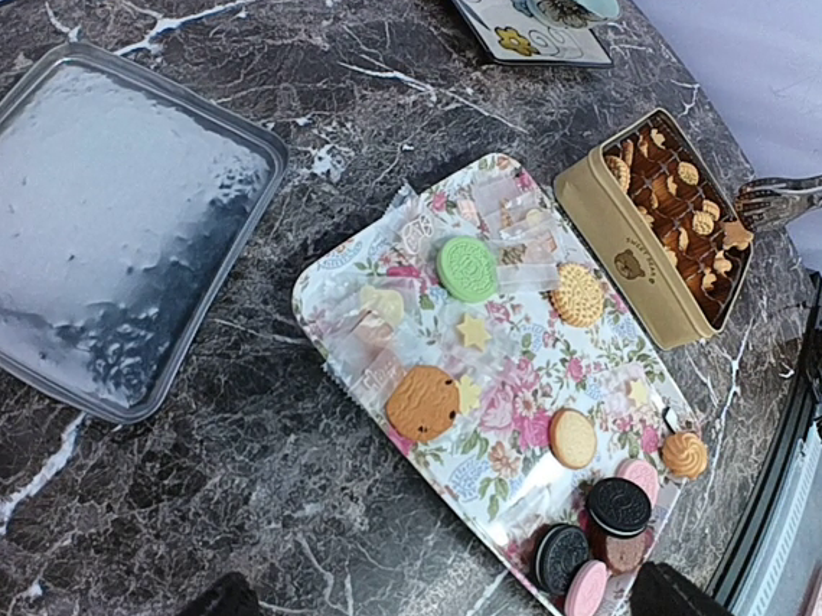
> Suppose the image is rotated 180 degrees. Which of the green cookie at (x=465, y=260) or the tan cookie at (x=423, y=408) would end up nearer the top edge?
the tan cookie
> If y increases upward from the bottom of the image, is the y of the green cookie at (x=465, y=260) minus the y of the tan cookie at (x=423, y=408) positive or negative?
positive
